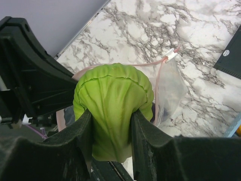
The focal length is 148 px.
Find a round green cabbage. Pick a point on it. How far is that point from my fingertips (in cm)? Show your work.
Where the fingertips would meet: pixel (115, 111), depth ≈ 14.9 cm
Round green cabbage: pixel (113, 102), depth ≈ 11.6 cm
Ahead = object depth − fingertip depth = 11.6 − 14.9 = -3.3 cm
Right of the fingertips ≈ -0.1 cm
Down from the fingertips ≈ -1.1 cm
Total distance = √(ahead² + right² + down²) = √((-3.3)² + (-0.1)² + (-1.1)²) = 3.5 cm
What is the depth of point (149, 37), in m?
0.526
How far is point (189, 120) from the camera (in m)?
0.425
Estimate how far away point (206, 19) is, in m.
0.470
